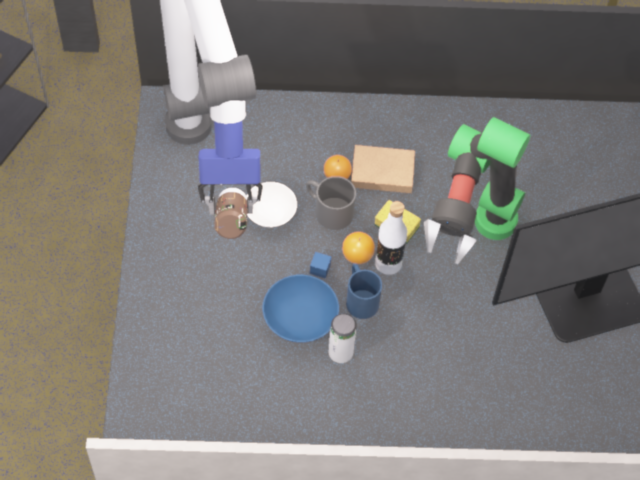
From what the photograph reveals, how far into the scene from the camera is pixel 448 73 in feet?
10.51

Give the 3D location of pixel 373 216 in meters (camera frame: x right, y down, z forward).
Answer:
(0.123, -0.054, 3.009)

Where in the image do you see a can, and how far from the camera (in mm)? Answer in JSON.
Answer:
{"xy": [342, 338], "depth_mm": 2710}

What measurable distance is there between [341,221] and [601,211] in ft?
2.11

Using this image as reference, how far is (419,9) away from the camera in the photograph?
9.857ft

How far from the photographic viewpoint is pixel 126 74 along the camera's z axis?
4007mm

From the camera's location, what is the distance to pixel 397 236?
280.3cm

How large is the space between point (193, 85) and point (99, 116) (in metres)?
1.03

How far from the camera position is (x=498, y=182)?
2732 millimetres

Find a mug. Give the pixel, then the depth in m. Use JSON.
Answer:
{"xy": [363, 293], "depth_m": 2.899}

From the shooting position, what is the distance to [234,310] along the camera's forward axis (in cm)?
287.1

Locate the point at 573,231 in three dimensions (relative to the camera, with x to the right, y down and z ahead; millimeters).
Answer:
(499, -17, 2588)

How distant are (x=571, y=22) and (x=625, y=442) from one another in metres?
0.97

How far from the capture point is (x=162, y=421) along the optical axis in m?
2.73

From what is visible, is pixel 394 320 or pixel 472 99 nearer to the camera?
pixel 394 320

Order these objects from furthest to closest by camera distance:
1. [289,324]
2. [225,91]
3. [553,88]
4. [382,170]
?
1. [553,88]
2. [382,170]
3. [289,324]
4. [225,91]

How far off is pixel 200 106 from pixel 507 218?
2.431 ft

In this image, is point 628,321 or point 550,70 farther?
point 550,70

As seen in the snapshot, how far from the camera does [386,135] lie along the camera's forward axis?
10.263 feet
